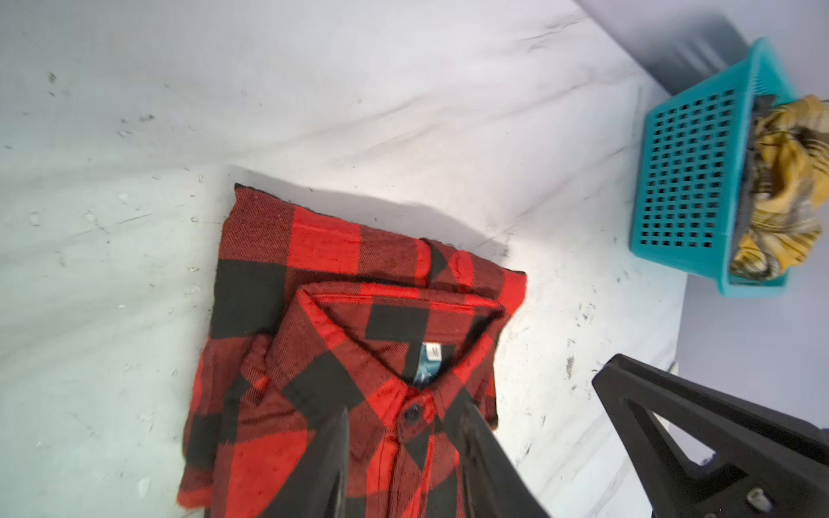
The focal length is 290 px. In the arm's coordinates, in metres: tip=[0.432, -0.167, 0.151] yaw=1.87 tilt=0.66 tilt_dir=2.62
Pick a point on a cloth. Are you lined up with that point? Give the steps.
Cloth: at (335, 295)
Spot straight below the gripper: (332, 344)
Gap right in the image ≈ 0.004 m
Gap up in the image ≈ 0.026 m
Image right, in the arm's axes = (cos(yaw), sin(yaw)) = (cos(1.87), sin(1.87)) = (-0.295, 0.956)
Image up, in the arm's axes = (-sin(yaw), cos(yaw)) = (-0.956, -0.295)
Move = gap right · image right + gap up · image up = 0.004 · (-0.295, 0.956) + 0.026 · (-0.956, -0.295) = (-0.026, -0.004) m
Goal = tip + move = (0.432, -0.167) + (-0.026, -0.004) = (0.406, -0.171) m
Length of the move = √((-0.026)² + (-0.004)²) = 0.026 m
Lined up (within 0.02 m)? 0.026 ≥ 0.02, so no
